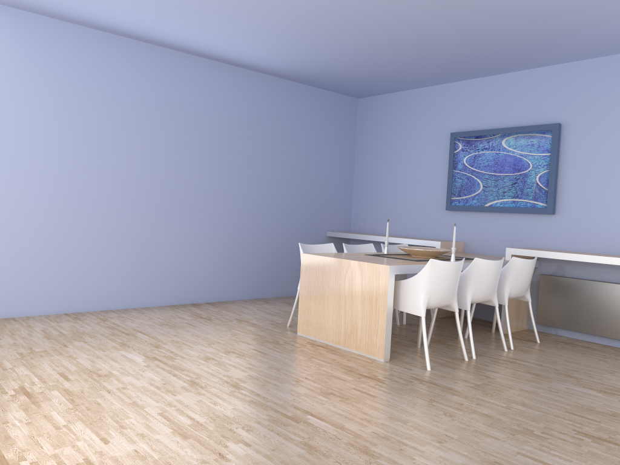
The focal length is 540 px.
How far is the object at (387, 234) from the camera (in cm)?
524.0
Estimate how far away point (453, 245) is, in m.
4.646
